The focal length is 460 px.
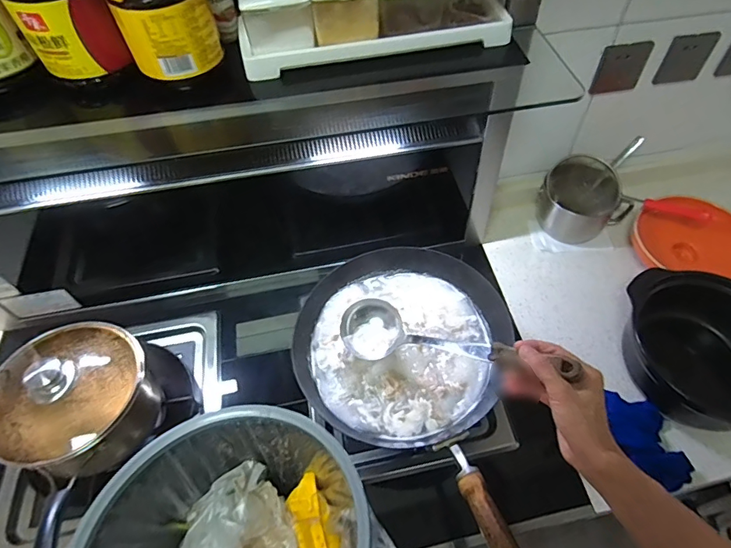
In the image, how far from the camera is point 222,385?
46.51 inches

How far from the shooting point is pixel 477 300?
2.392ft

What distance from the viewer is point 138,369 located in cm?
66.4

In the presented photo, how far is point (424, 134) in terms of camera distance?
0.713m

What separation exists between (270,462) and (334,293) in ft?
0.907

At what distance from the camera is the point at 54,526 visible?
0.552 m

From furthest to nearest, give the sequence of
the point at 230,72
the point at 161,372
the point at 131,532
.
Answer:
the point at 161,372 → the point at 230,72 → the point at 131,532

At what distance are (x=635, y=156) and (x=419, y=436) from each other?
0.756m

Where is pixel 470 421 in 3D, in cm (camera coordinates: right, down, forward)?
(14.7, 20.2, 63.6)

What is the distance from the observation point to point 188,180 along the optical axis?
0.702m

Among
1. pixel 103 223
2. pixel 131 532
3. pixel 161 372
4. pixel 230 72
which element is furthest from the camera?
pixel 103 223

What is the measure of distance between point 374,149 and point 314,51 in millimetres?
237

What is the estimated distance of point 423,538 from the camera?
2.564 ft

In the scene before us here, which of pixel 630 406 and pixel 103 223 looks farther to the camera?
pixel 103 223

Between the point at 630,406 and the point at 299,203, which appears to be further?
the point at 299,203

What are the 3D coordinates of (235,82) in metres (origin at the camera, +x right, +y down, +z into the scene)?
(-0.149, -0.222, 0.534)

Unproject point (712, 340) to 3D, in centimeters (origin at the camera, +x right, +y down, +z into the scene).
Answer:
(59.3, 11.3, 75.5)

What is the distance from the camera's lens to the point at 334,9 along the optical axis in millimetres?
471

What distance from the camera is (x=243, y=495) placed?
53.1cm

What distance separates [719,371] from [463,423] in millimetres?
479

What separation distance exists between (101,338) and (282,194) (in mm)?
415

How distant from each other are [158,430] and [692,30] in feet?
3.463

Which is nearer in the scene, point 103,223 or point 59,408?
point 59,408
